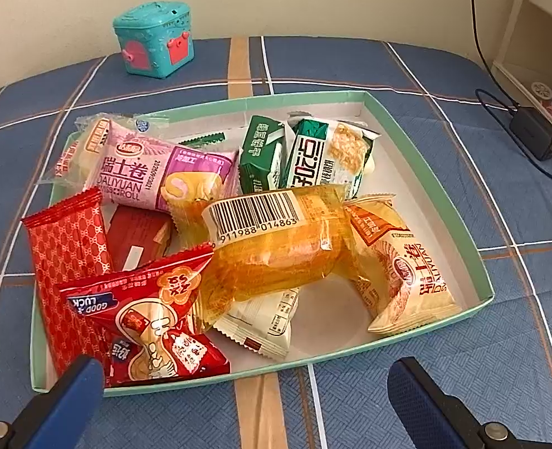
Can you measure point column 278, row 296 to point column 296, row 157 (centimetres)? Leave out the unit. 9.7
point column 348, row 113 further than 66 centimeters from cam No.
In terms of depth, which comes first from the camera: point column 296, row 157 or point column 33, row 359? point column 33, row 359
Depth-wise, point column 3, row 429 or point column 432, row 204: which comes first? point column 3, row 429
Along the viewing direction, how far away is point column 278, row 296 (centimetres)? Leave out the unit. 18.9
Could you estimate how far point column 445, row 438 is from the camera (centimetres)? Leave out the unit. 6.5
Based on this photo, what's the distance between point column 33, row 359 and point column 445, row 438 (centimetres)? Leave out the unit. 20.1
